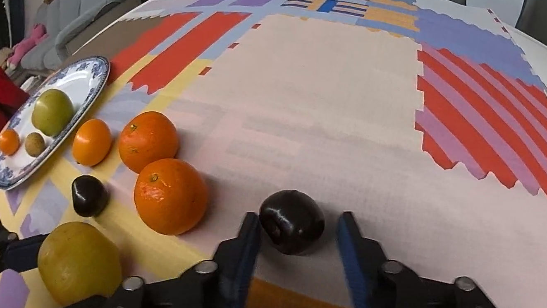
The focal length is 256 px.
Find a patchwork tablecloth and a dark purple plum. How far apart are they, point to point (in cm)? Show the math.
Patchwork tablecloth: at (336, 80), depth ~ 20.1 cm
Dark purple plum: at (291, 227), depth ~ 10.4 cm
Gap across the image ~ 9.5 cm
Depth gap = 20.1 - 10.4 = 9.7 cm
Distance = sqrt(gap across the image**2 + depth gap**2) = sqrt(9.5**2 + 9.7**2) = 13.6 cm
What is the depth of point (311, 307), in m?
0.102
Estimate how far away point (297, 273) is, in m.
0.112
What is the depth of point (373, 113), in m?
0.177
